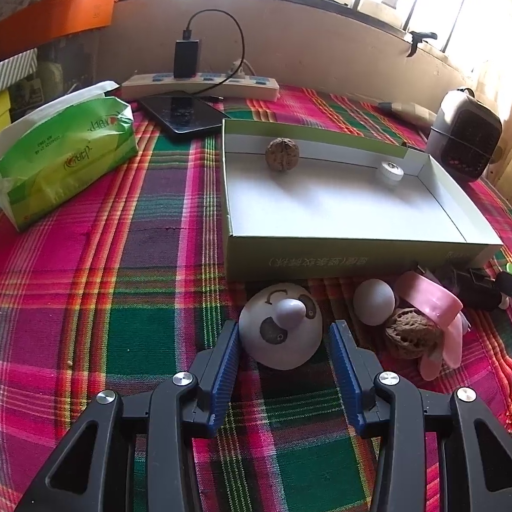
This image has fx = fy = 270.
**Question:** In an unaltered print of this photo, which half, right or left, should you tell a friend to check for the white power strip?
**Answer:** left

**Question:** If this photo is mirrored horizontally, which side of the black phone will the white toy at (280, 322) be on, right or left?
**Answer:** left

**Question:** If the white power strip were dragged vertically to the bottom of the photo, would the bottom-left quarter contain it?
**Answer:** yes

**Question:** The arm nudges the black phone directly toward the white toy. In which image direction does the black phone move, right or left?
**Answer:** right

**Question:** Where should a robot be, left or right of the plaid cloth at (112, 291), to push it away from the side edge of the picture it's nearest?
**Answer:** left

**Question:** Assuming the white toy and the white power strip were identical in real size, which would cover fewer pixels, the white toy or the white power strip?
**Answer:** the white power strip

